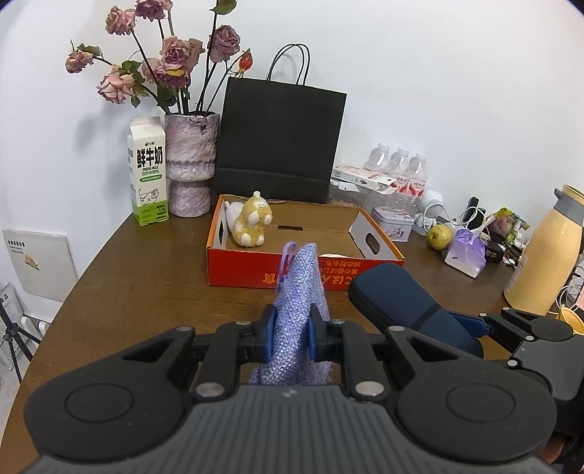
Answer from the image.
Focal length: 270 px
From the camera, how far is the spot at pixel x=409, y=204?
a) 71.8 cm
b) 430.8 cm
c) 130.4 cm
d) 237.0 cm
a
What's the depth of the spot at pixel x=93, y=147 in this frame?
a) 58.4 cm
b) 109.0 cm
c) 203.4 cm
d) 379.4 cm
a
What distance separates the spot at pixel x=423, y=161 from the camera?
a) 142.9 cm
b) 641.7 cm
c) 67.4 cm
d) 302.8 cm
c
